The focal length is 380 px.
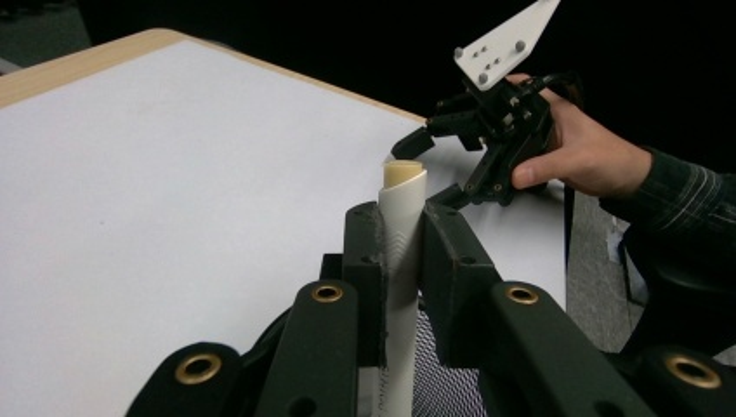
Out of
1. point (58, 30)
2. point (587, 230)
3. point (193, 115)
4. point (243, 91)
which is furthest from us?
point (58, 30)

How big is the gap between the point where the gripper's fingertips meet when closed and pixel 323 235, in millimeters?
187

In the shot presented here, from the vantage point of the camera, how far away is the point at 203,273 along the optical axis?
252 millimetres

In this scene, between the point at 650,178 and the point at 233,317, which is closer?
the point at 233,317

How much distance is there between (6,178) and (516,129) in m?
0.390

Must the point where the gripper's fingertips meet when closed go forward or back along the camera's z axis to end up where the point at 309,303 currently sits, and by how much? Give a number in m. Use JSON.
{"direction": "back", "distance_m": 0.045}

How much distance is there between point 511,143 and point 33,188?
1.193ft

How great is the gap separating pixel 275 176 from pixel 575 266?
4.193ft

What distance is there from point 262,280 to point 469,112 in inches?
8.87

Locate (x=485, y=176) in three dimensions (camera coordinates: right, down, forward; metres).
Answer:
(0.091, -0.025, 0.293)

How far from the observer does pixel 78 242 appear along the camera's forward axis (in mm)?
253

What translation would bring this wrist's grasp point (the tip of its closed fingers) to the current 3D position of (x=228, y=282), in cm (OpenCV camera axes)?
(-10.3, 4.2, 13.7)

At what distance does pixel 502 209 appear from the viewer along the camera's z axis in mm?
354

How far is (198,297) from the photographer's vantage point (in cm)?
23.9

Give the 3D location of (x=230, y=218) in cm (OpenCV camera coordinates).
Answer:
(-10.7, 0.7, 29.0)

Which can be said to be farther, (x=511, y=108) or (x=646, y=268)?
(x=646, y=268)

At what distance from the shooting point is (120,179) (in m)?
0.300

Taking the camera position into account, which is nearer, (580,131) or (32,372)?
(32,372)

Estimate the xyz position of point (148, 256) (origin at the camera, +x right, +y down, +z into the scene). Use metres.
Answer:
(-0.149, 0.032, 0.254)

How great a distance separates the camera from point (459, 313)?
77 mm

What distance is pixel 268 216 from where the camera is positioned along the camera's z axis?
0.982 feet

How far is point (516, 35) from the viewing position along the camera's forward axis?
26.4 cm

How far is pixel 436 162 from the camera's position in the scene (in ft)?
1.279

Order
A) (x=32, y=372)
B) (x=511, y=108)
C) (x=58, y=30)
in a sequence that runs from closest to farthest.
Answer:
(x=32, y=372) < (x=511, y=108) < (x=58, y=30)

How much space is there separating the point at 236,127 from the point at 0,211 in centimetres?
18.9

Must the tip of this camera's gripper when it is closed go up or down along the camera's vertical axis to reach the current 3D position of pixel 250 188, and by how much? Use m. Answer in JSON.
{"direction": "up", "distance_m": 0.024}

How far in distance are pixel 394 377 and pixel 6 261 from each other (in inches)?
10.64
